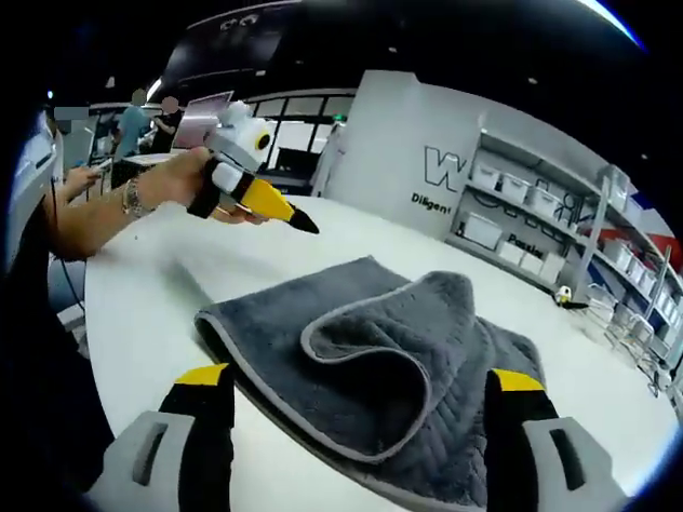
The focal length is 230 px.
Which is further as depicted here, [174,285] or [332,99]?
[332,99]

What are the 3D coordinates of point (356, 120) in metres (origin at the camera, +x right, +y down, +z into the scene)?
(0.174, -1.850, 2.709)

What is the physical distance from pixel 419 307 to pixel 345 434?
21.5cm

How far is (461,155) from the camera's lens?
2302 mm

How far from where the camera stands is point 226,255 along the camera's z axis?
1.085ft

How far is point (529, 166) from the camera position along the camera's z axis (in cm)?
184.2

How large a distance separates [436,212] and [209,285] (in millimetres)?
2743

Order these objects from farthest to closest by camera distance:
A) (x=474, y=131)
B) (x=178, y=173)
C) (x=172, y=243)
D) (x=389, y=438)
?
(x=474, y=131)
(x=172, y=243)
(x=178, y=173)
(x=389, y=438)

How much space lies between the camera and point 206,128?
0.594m

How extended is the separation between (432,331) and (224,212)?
0.309 meters

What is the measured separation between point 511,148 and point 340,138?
2124 millimetres

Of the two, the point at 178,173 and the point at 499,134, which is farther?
the point at 499,134

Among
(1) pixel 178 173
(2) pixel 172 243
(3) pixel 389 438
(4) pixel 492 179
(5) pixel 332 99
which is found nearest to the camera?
(3) pixel 389 438

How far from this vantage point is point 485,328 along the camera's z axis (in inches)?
11.32

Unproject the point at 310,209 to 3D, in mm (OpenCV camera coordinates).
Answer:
(-124, -189, 901)

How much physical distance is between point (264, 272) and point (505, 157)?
2909 mm

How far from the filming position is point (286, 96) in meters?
3.803

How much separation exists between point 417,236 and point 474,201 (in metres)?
1.877

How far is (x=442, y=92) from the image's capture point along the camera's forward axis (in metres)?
2.176

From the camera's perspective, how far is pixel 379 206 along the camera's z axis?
2.861 meters

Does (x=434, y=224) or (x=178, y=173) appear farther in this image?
(x=434, y=224)

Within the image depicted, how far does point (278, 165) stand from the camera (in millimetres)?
3899

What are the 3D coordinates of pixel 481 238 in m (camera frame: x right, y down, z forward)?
(1.442, -0.200, 2.043)
